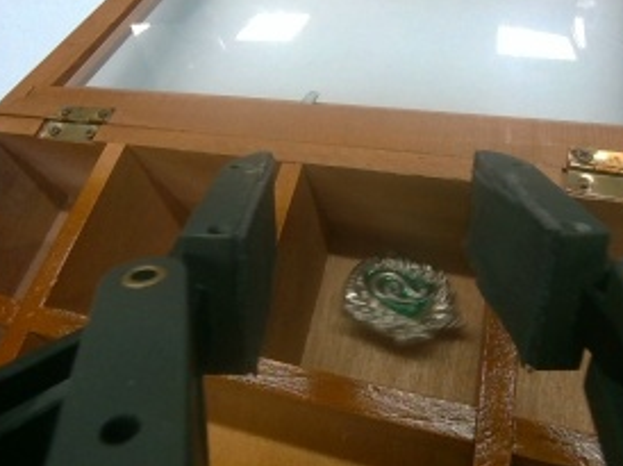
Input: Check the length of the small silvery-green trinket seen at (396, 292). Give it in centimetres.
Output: That's around 3.9cm.
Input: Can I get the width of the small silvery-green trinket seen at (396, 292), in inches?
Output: 1.0in
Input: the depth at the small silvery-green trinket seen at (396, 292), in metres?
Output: It's roughly 0.161m from the lens.
